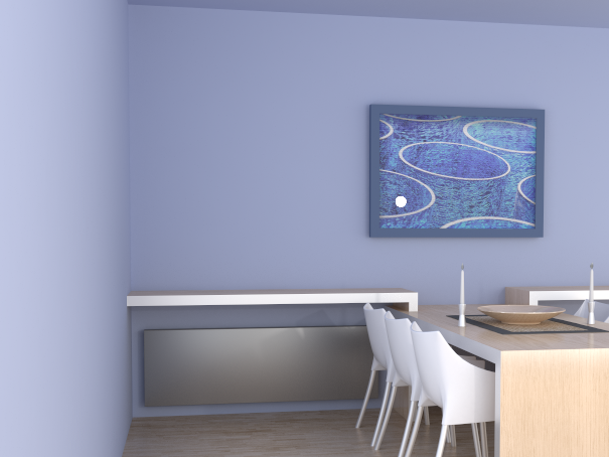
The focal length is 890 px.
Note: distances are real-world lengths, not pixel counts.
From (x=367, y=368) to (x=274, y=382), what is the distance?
0.65m

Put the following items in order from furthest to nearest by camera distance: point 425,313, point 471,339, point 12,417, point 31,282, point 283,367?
point 283,367 → point 425,313 → point 471,339 → point 31,282 → point 12,417

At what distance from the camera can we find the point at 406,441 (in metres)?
4.52

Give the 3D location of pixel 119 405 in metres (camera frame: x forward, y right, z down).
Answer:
(4.78, -0.98, 0.94)

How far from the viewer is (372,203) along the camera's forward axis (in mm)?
6082

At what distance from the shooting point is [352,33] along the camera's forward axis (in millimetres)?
6135

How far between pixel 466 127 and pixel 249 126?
1496 mm

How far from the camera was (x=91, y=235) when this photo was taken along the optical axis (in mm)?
3454

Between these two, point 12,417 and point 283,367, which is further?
point 283,367

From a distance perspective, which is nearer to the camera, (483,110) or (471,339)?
(471,339)

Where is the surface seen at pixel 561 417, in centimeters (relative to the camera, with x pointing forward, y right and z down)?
(389, 114, 84)

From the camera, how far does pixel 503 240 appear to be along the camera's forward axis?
628cm

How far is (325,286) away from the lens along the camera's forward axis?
6.11m

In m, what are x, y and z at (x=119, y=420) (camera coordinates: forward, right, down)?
(4.77, -0.98, 1.02)

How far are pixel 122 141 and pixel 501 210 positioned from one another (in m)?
2.64

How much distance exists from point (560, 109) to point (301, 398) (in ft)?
9.01

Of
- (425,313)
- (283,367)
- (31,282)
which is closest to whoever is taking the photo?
(31,282)

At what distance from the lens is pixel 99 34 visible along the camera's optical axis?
3.88 metres

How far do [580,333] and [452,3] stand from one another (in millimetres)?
2407

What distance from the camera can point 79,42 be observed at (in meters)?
3.14

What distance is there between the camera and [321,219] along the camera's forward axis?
6.11 metres

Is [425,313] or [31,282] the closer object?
[31,282]

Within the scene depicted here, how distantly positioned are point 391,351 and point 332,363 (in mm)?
1301
